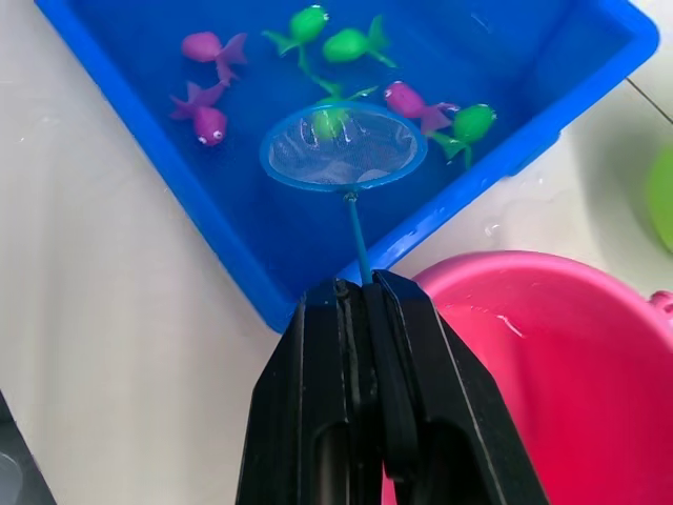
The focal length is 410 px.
1. Depth estimate for the point at x=307, y=55, please. Report lengths in inches.
The camera is 9.8 inches from the point at x=307, y=55.
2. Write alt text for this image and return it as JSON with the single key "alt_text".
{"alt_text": "Black gripper holding a small blue net above a blue tray of toy fish, next to a pink container"}
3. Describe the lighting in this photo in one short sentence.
The scene is brightly and fairly evenly lit, with some glare on the pale surface.
4. the depth at the point at x=480, y=229 (inches)?
Maybe 9.3 inches.
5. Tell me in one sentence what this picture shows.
A black gripper holds a small blue net over a blue tray of green and purple toy fish, with a pink container beside it on a pale surface.
6. What's the as-the-crow-flies distance from the point at x=65, y=169 to the point at x=480, y=229 (inches)?
It's about 10.0 inches.
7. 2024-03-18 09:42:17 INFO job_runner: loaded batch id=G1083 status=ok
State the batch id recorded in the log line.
G1083
8. 4 inches: is the green fish at x=328, y=125 farther than that from the camera? Reply YES or NO.
YES.
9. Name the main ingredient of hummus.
Chickpeas
